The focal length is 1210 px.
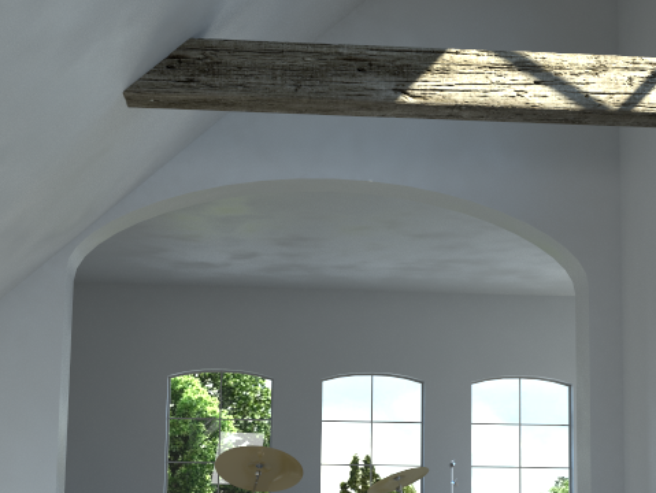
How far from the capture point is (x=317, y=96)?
191 inches

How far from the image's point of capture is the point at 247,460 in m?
8.37

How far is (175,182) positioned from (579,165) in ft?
6.66

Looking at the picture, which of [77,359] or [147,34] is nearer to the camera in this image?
[147,34]

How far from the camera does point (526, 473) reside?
436 inches

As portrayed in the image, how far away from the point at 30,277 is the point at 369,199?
2.62 meters

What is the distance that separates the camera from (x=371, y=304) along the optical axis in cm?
1120

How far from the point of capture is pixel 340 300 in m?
11.2

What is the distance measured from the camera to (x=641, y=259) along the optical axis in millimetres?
5750

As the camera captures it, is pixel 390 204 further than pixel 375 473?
No

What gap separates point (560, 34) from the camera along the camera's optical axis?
6305 mm

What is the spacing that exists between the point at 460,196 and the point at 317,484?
5361 mm

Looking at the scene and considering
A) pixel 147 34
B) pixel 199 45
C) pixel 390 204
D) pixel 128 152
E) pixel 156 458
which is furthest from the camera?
pixel 156 458

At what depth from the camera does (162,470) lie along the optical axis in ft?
35.4

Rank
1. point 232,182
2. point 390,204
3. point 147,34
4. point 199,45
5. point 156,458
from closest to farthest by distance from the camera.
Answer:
point 147,34 < point 199,45 < point 232,182 < point 390,204 < point 156,458

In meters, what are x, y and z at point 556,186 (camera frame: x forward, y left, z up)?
(6.14, -1.15, 0.30)

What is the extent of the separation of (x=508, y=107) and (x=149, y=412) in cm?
675

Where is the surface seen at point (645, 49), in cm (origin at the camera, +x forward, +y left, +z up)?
(584, -152, 93)

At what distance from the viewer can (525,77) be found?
4911mm

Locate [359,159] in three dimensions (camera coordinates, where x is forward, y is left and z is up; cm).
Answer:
(611, -16, 43)

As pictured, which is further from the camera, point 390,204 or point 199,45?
point 390,204

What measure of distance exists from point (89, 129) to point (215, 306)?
249 inches

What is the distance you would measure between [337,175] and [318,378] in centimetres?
519
